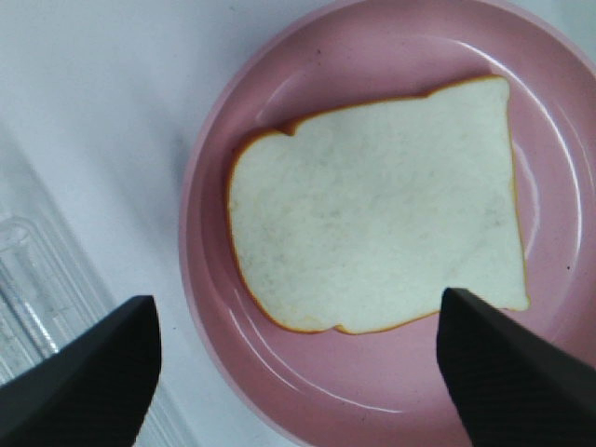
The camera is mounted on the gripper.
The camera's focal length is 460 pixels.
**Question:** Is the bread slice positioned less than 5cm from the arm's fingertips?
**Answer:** no

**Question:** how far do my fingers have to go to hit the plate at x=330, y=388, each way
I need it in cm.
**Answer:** 2cm to the right, then 9cm down, then 8cm forward

